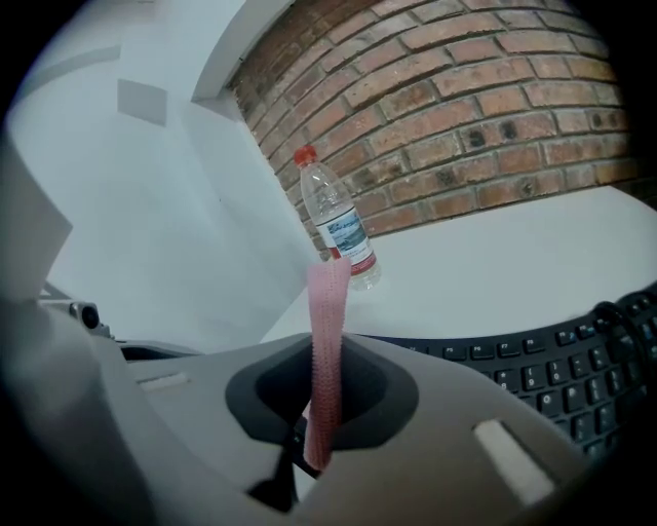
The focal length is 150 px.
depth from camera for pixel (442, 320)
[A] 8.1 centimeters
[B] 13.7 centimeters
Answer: B
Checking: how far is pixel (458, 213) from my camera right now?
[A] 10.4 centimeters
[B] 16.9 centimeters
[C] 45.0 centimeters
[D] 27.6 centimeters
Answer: D
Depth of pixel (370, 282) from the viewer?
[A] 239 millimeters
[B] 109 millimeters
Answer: A
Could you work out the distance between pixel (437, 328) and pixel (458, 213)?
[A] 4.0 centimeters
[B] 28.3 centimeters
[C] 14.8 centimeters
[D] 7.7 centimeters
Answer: B
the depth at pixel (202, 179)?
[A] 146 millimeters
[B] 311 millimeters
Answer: B
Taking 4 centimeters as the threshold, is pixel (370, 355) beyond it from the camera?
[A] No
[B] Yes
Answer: B
